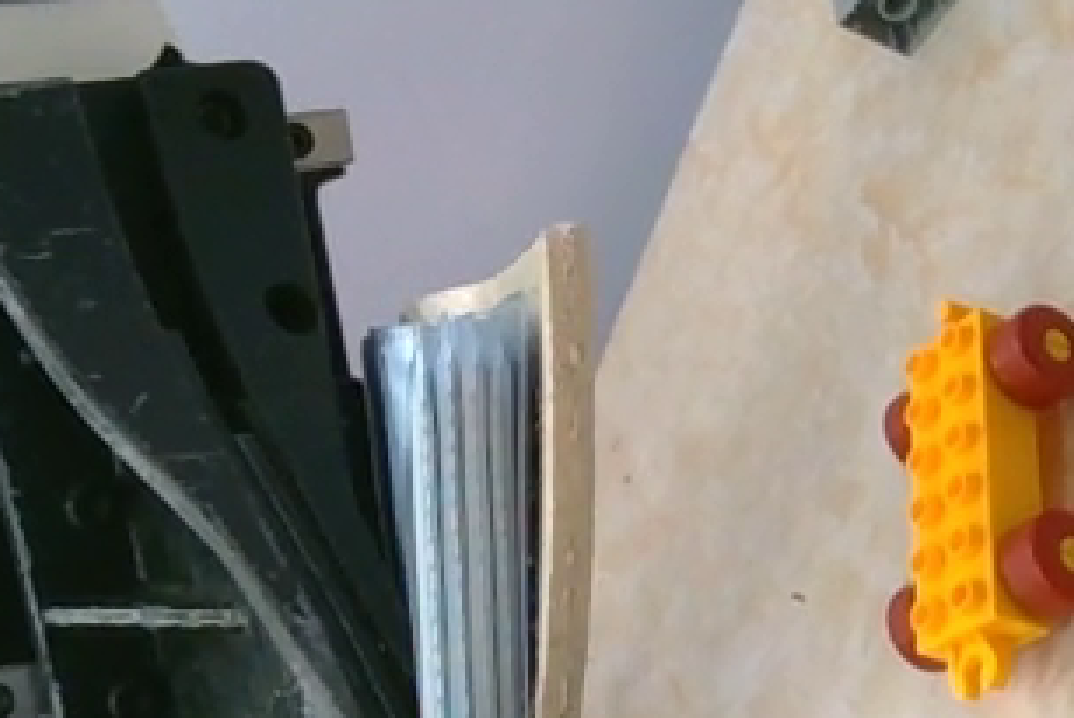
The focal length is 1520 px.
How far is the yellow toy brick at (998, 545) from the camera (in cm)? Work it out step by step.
Physical size: about 10.2 cm
Edge pixels: (995, 316), (1001, 680)
Size in the image = sqrt((1001 - 995)^2 + (680 - 316)^2) = 364 px
Distance = focal length * physical size / size in the image = 1520 * 10.2 / 364 = 42.6 cm
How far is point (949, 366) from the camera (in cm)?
43.2
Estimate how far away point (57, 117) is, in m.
0.214
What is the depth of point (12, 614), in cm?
24.2
